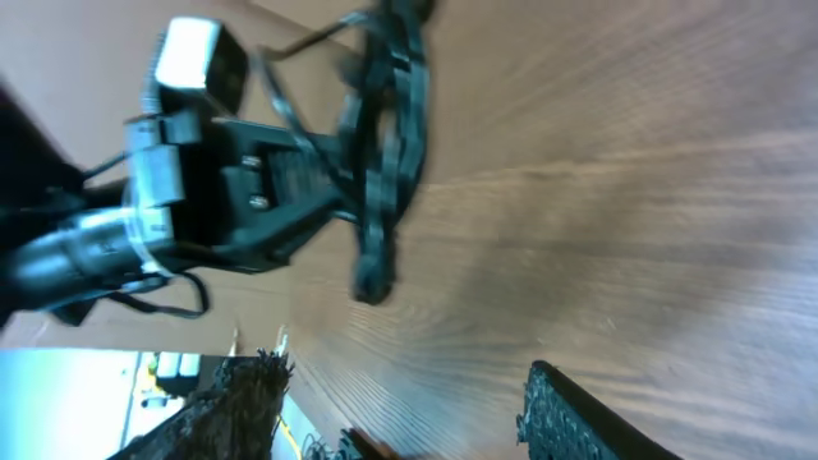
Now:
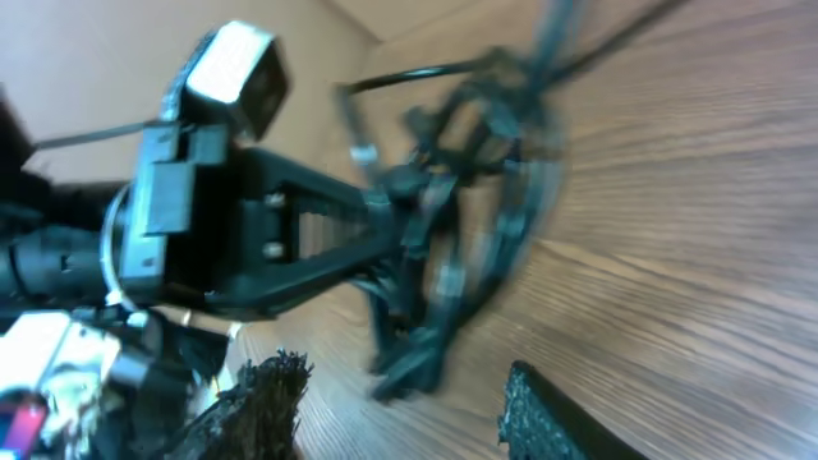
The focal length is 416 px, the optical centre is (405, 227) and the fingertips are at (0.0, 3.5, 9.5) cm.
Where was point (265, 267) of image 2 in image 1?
[255, 216]
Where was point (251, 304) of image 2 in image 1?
[255, 249]
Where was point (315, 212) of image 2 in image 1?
[287, 164]
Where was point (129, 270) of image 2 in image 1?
[147, 237]
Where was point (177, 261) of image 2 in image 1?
[182, 224]
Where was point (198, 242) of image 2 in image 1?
[197, 209]
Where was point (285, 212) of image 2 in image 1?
[263, 170]
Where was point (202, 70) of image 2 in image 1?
[165, 64]
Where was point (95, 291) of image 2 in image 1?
[134, 267]
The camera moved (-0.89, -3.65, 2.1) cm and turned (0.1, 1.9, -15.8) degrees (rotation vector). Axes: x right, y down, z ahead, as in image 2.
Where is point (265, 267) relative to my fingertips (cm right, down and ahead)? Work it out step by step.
Match in image 1: (255, 216)
Lens distortion: small
Without the rotation = (255, 216) rotated by (-0.1, -1.9, 15.8) degrees = (248, 174)
Parallax in y = 174 - 267 = -93 px
Pixels from centre = 174 - 227 = -53 px
Depth = (focal length × move down - pixels from centre × move ahead) / parallax = (416 × (-3.65) - (-53) × 2.1) / (-93) = (-1518.4 - (-111.3)) / (-93) = -1407.1 / (-93) = 15.1 cm
Right of the camera = (x - centre x) × depth / focal length = (265 - 405) × 15.1 / 416 = -5.1 cm
Down from the camera = (y - centre y) × depth / focal length = (267 - 227) × 15.1 / 416 = 1.5 cm
Offset = (right, down, depth) - fingertips = (-5.1, 1.5, 15.1) - (0.0, 3.5, 9.5) = (-5.1, -2.0, 5.6) cm
Between the fingers? no
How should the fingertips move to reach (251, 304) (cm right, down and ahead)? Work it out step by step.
Match in image 1: (255, 249)
Lens distortion: small
Without the rotation = (255, 249) rotated by (-0.1, -1.9, 15.8) degrees = (239, 206)
Parallax in y = 206 - 304 = -98 px
Pixels from centre = 206 - 227 = -21 px
Depth = (focal length × move down - pixels from centre × move ahead) / parallax = (416 × (-3.65) - (-21) × 2.1) / (-98) = (-1518.4 - (-44.1)) / (-98) = -1474.3 / (-98) = 15.0 cm
Right of the camera = (x - centre x) × depth / focal length = (251 - 405) × 15.0 / 416 = -5.6 cm
Down from the camera = (y - centre y) × depth / focal length = (304 - 227) × 15.0 / 416 = 2.8 cm
Offset = (right, down, depth) - fingertips = (-5.6, 2.8, 15.0) - (0.0, 3.5, 9.5) = (-5.6, -0.7, 5.5) cm
Between the fingers? no
